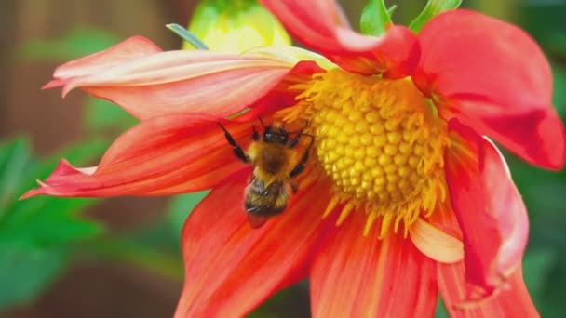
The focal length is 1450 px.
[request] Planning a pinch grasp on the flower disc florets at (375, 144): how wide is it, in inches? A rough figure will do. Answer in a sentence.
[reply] Width-wise, the flower disc florets at (375, 144) comes in at 1 inch.
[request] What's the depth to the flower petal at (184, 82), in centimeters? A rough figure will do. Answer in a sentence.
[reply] The estimated depth of the flower petal at (184, 82) from the camera is 18 centimeters.
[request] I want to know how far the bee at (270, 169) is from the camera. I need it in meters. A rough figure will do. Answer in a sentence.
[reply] The range from the camera to the bee at (270, 169) is 0.19 meters.
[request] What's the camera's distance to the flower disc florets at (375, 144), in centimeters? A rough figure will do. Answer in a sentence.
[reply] The z-distance from the camera to the flower disc florets at (375, 144) is 19 centimeters.
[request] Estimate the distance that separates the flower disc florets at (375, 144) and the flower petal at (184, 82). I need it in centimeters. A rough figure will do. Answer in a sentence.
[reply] In the real scene, the flower disc florets at (375, 144) and the flower petal at (184, 82) are separated by 3 centimeters, point to point.
